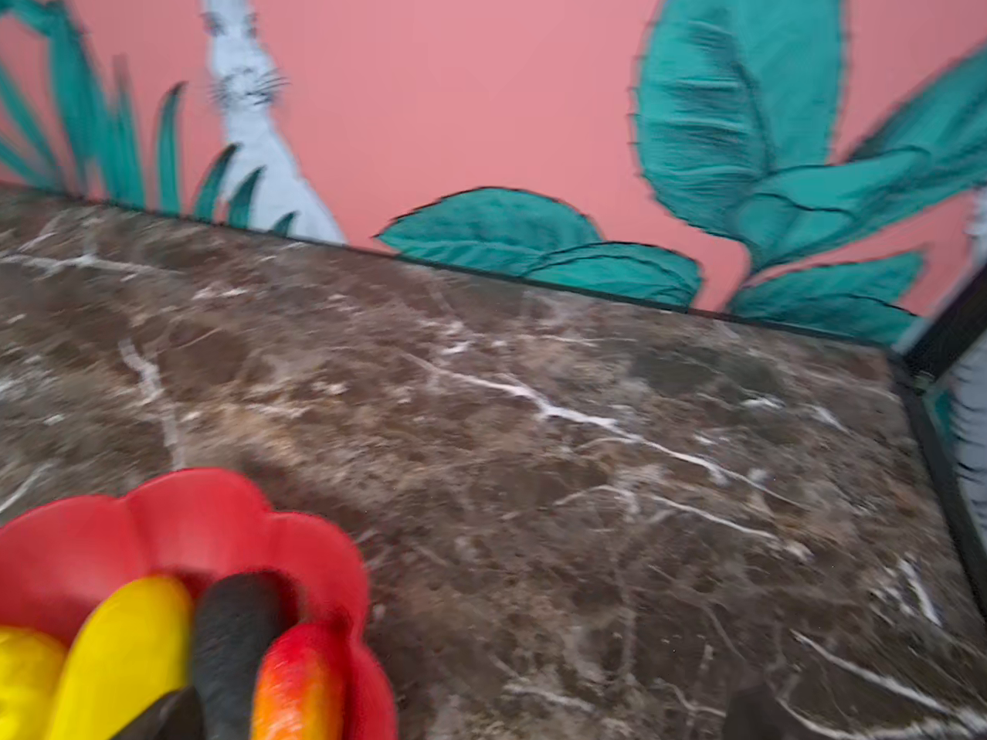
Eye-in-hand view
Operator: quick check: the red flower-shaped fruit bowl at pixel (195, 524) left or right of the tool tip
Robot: left
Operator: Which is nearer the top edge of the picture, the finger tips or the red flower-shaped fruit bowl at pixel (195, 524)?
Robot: the red flower-shaped fruit bowl at pixel (195, 524)
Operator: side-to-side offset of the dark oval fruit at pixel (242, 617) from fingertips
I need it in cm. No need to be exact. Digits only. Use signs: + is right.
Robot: -11
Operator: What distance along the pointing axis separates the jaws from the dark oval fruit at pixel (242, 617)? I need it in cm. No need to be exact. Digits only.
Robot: 13
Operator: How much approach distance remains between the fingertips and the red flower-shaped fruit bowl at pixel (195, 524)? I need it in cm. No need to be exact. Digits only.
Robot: 19
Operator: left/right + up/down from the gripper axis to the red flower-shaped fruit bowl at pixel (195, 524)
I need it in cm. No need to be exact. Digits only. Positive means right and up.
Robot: -15, -10
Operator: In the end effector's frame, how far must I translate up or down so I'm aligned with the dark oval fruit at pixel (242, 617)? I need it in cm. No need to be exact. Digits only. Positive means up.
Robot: -11
